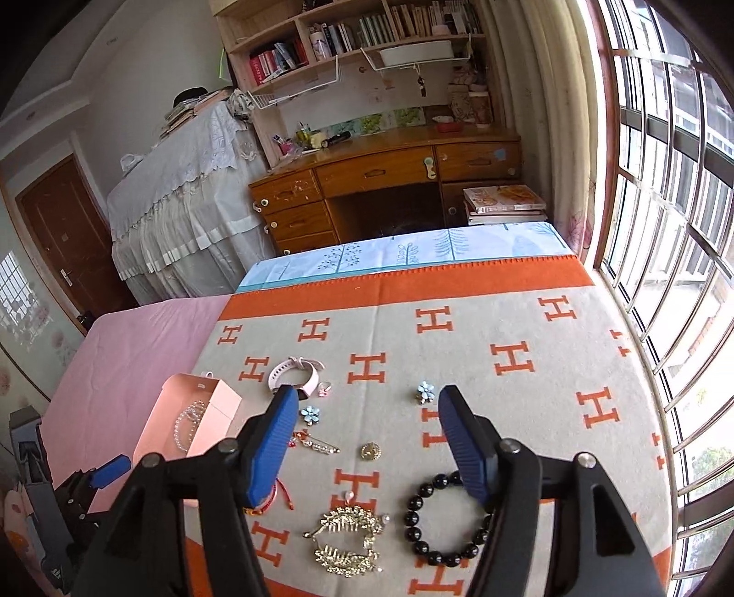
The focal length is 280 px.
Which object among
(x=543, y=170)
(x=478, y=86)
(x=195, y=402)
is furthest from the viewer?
(x=478, y=86)

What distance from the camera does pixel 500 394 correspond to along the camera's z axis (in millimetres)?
265

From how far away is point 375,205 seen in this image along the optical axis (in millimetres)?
1304

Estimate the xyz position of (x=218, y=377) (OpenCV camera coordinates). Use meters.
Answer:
(-0.236, 0.096, 0.392)

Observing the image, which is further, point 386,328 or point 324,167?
point 324,167

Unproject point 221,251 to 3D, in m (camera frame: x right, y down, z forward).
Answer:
(-0.774, -0.344, 1.311)

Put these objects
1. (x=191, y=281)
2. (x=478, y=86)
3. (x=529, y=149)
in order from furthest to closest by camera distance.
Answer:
(x=191, y=281)
(x=478, y=86)
(x=529, y=149)

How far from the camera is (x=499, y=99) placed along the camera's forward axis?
33.55 inches

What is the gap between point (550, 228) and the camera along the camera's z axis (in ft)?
1.451

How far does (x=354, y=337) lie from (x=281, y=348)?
11.3 centimetres

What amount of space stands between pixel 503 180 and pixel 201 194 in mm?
1378

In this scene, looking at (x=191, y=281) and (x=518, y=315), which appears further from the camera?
(x=191, y=281)

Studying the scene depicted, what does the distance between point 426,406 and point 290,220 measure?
1.182 metres

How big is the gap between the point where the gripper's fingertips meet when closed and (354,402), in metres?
0.189

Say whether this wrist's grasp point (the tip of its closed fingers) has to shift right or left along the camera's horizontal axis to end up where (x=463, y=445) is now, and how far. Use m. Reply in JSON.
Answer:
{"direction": "right", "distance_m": 0.031}

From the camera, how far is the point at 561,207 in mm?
604

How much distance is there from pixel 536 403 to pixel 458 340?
124 mm

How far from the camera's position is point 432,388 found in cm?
28.5

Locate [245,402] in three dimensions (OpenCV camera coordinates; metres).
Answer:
(-0.167, 0.117, 0.345)

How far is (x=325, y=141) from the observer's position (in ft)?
4.136

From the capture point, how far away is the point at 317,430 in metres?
0.292

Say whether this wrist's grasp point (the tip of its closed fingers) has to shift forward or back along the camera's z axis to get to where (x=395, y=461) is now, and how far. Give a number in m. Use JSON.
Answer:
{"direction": "forward", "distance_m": 0.118}

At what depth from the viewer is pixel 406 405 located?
288mm

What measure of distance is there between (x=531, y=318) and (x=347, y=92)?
1.520 m

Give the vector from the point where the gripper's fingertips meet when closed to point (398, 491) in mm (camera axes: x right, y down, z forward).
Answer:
(27, 126, 95)

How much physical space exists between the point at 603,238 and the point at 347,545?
40.12 inches

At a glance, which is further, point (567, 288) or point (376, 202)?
point (376, 202)
